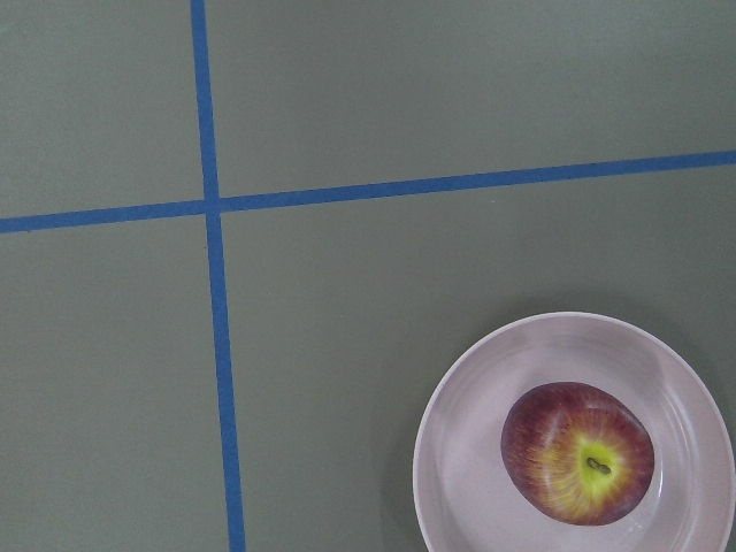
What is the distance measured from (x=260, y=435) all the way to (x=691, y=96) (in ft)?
1.290

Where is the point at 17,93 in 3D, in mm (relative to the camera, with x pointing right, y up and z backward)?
(-252, 133, -382)

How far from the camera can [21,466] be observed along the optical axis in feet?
1.158

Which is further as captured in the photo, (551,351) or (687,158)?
(687,158)

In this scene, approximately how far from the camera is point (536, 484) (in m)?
0.291

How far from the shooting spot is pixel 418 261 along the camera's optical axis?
37.3 cm

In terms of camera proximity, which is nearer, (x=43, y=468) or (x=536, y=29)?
(x=43, y=468)

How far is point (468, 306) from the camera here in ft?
1.215

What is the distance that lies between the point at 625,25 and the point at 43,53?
42.8 cm

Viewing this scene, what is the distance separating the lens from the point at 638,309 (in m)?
0.372

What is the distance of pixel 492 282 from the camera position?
373mm

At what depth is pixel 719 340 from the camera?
37.1 cm

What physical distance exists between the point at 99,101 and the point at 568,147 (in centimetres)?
33.9

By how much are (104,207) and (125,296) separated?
65mm

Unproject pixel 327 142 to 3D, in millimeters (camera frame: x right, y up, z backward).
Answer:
(-29, 97, -382)

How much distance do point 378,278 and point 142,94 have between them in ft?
0.707

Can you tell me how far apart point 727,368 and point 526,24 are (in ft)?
0.934

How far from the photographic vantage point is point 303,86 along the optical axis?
38.6 cm

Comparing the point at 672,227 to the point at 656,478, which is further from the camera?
the point at 672,227

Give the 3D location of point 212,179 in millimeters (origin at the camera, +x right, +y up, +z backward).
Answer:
(-110, 69, -377)

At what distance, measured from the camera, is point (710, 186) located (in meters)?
0.383
